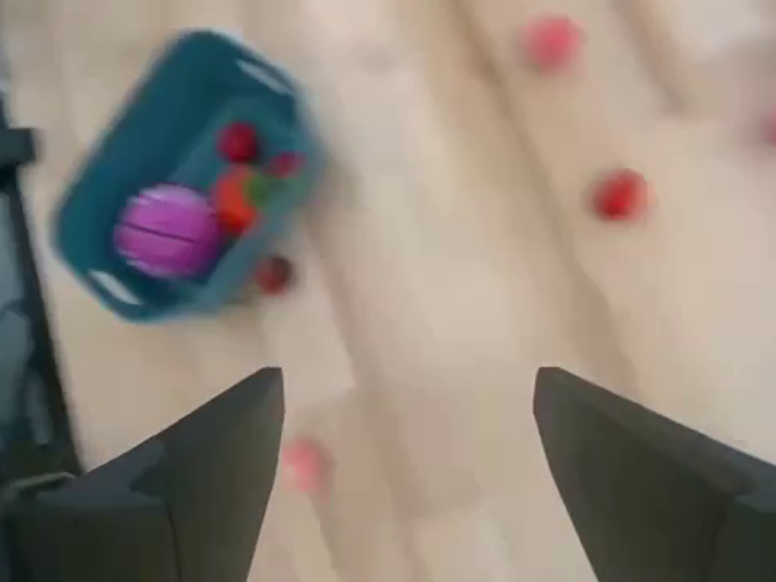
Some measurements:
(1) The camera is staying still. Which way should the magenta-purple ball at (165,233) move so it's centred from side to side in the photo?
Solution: right
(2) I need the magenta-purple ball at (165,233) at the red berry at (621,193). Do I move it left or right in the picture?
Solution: right
